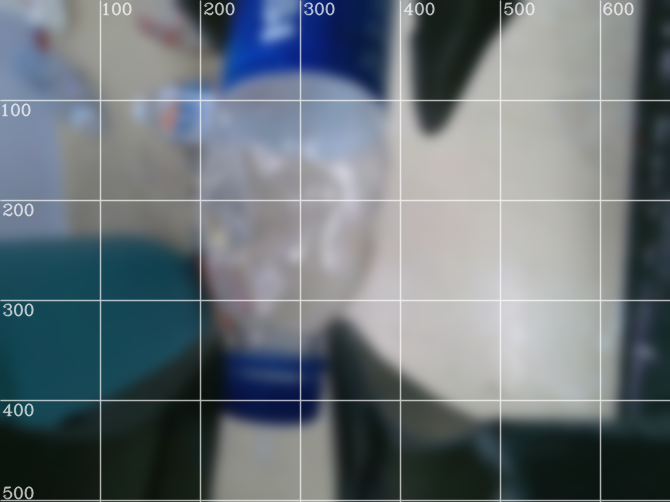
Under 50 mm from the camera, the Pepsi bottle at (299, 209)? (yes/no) no
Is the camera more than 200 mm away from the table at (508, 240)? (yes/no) yes
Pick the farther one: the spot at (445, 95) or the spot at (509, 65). the spot at (509, 65)
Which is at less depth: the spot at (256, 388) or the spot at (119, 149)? the spot at (256, 388)
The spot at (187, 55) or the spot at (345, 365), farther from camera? the spot at (187, 55)
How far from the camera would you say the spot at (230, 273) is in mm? 122 mm
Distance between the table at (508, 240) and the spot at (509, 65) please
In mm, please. 146 mm
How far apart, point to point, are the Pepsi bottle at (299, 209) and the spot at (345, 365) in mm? 42 mm
